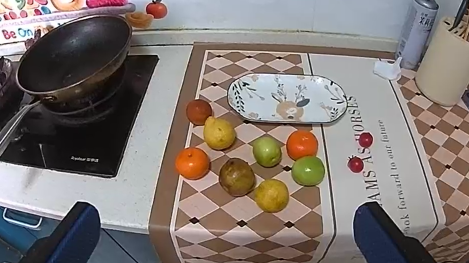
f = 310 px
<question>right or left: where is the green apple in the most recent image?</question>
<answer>right</answer>
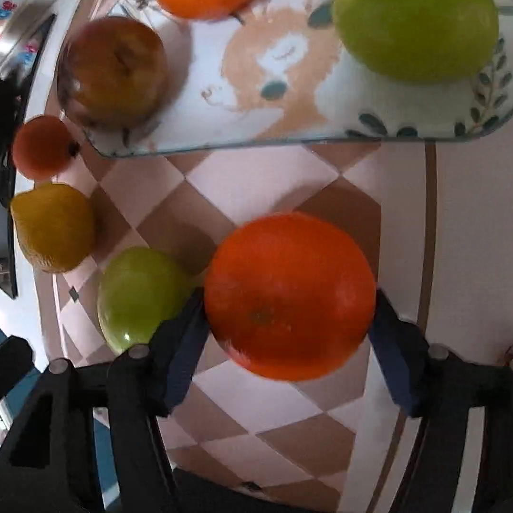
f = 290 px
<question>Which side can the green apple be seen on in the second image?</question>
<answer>left</answer>
